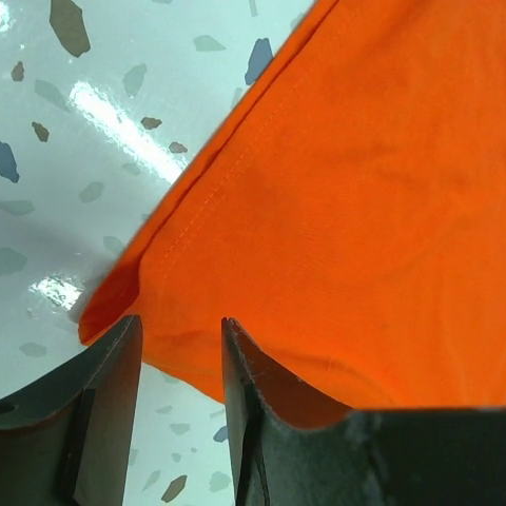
In the photo, the orange cloth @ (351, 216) is found to the right of the gripper.
The gripper's remaining advance to be level with the orange cloth is ninety-eight millimetres.
